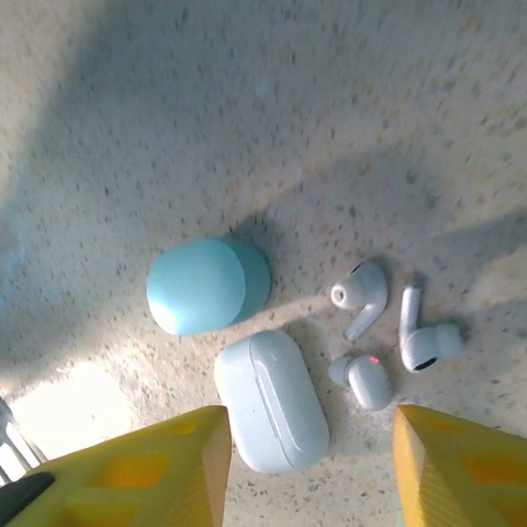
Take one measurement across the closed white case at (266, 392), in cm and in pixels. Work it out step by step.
True size: about 5.7 cm
Edge pixels: (247, 338), (295, 470)
Apparent size = sqrt((295 - 247)^2 + (470 - 338)^2) = 140 px
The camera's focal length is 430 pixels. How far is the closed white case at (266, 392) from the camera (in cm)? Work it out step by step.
Depth = focal length * true size / apparent size = 430 * 5.7 / 140 = 17.5 cm
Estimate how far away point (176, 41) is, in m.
0.22
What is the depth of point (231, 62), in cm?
20.2
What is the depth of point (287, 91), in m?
0.19
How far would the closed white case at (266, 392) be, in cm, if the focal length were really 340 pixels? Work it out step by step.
Depth = focal length * true size / apparent size = 340 * 5.7 / 140 = 13.8 cm
